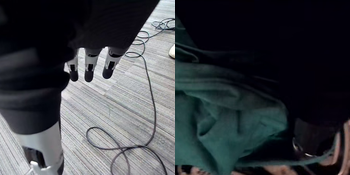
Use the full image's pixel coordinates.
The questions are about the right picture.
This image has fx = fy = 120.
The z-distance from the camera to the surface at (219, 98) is 66 millimetres.
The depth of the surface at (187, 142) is 72 millimetres.
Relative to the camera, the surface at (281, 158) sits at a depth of 82 millimetres.
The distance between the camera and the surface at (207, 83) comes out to 66 millimetres.
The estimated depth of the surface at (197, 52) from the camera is 75 millimetres.
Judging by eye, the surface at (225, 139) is 69 millimetres from the camera.
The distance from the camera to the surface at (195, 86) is 66 millimetres.
